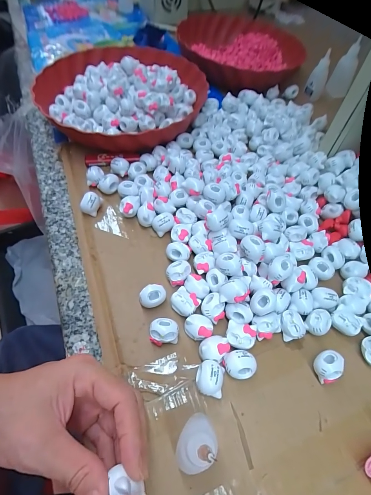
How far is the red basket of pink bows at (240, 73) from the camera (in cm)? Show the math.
Edges: (176, 28), (304, 62)
Actual size ≈ 26.0 cm
Apparent size = √((304 - 176)² + (62 - 28)²) = 132 px
Focal length ≈ 270 px
Depth = focal length · actual size / apparent size = 270 · 26.0 / 132 = 53.2 cm
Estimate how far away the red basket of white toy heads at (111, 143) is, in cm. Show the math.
Edges: (31, 95), (207, 95)
Actual size ≈ 26.2 cm
Apparent size = 207 - 31 = 176 px
Depth = focal length · actual size / apparent size = 270 · 26.2 / 176 = 40.2 cm
